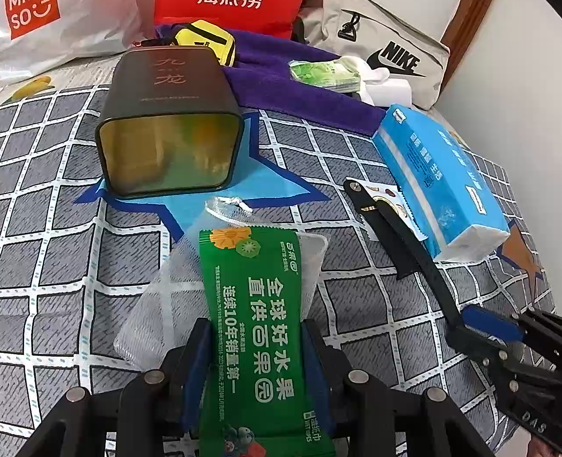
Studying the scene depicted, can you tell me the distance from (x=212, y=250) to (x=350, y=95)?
0.916ft

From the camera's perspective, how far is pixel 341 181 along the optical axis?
0.22 meters

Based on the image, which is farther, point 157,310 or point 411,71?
point 411,71

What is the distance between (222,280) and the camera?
0.12 m

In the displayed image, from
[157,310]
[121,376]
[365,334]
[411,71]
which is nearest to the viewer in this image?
[121,376]

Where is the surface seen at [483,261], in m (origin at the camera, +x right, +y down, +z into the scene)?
(0.216, 0.027, 0.225)

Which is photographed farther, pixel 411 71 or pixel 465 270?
pixel 411 71

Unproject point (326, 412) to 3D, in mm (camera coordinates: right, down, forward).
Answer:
(15, 53, 64)

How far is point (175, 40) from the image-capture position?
0.745ft

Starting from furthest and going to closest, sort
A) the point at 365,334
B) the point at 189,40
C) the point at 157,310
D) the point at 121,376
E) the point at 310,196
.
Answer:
the point at 189,40 → the point at 310,196 → the point at 365,334 → the point at 157,310 → the point at 121,376

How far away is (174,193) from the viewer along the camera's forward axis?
16.4cm

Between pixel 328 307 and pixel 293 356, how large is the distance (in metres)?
0.05

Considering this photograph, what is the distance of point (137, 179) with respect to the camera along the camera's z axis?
14.5 centimetres

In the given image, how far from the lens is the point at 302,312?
0.427ft

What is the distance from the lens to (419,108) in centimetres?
49.2

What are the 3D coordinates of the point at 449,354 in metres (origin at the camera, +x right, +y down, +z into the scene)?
(0.128, 0.088, 0.155)

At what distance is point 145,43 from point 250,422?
1.157 ft

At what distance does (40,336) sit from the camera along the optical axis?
0.270ft

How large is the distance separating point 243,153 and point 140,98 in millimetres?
98

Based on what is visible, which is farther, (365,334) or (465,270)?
(465,270)

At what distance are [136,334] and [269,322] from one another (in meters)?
0.06

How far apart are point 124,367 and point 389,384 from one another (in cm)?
14.4

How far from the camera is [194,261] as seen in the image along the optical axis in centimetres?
13.7
